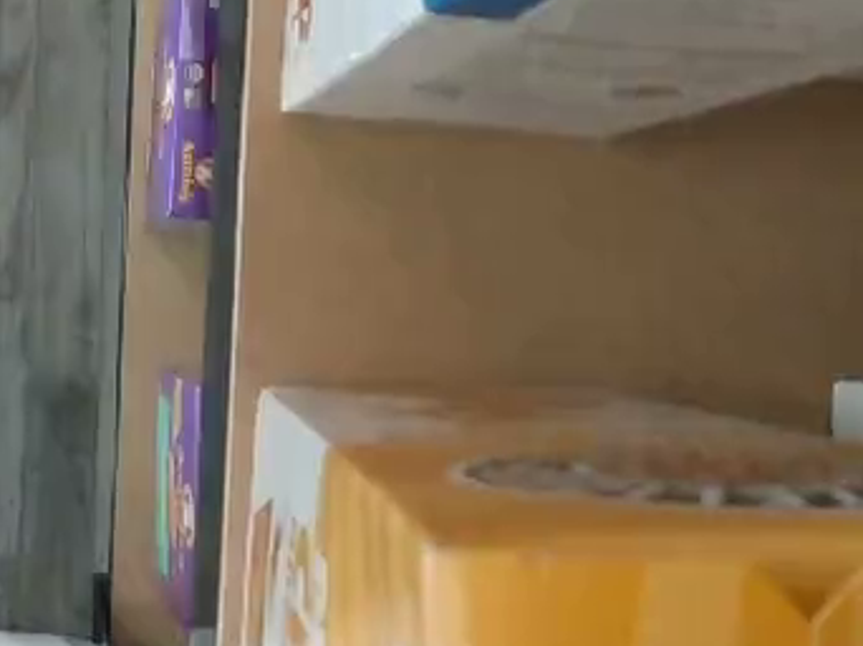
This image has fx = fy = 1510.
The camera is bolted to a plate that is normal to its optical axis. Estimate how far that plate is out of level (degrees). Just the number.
14
